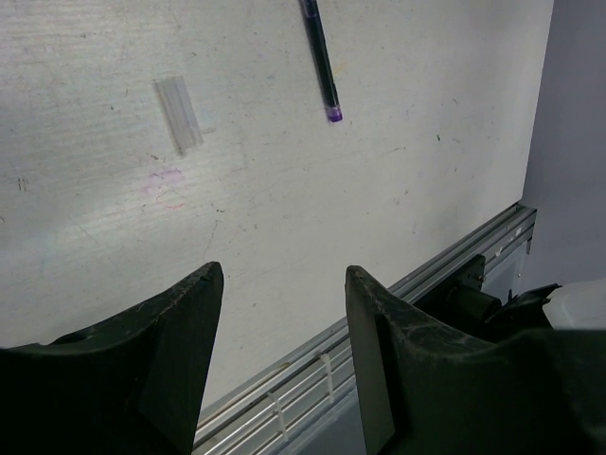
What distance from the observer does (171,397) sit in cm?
9.4

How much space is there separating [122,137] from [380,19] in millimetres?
228

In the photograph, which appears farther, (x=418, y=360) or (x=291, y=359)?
(x=291, y=359)

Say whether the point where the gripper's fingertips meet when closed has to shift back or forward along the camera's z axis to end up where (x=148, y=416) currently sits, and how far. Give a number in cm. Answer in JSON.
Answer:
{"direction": "back", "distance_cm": 7.0}

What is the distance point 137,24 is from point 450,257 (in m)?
0.458

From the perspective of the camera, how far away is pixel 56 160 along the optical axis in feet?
0.609

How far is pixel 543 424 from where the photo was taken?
0.035 m

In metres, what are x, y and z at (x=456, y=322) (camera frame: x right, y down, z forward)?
(0.214, 0.122, 0.491)

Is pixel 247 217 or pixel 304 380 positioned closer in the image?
pixel 247 217

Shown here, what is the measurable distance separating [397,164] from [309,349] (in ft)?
0.663

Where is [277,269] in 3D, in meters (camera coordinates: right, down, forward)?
(-0.015, 0.031, 0.305)

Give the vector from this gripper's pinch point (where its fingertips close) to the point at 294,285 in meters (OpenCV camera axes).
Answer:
(0.005, 0.031, 0.174)

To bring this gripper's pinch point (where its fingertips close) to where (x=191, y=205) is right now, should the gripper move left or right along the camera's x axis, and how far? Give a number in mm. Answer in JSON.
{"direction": "left", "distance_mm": 62}

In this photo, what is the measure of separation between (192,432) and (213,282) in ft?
0.163

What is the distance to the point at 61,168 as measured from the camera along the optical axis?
18.8cm

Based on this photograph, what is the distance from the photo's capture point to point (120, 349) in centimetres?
6.8

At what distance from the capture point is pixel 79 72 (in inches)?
7.16

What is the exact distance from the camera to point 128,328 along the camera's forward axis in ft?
0.273

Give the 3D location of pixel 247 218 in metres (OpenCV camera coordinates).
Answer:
(-0.035, -0.009, 0.271)

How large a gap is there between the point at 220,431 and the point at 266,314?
0.116 meters

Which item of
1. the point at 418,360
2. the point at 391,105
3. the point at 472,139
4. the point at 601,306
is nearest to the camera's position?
the point at 418,360

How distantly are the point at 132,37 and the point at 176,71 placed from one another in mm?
28

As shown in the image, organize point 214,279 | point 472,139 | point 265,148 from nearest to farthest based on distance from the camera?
point 214,279 → point 265,148 → point 472,139

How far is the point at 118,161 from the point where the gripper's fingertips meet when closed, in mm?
121

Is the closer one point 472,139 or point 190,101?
point 190,101

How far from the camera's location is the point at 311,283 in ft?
1.105

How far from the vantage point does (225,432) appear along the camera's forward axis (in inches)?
12.80
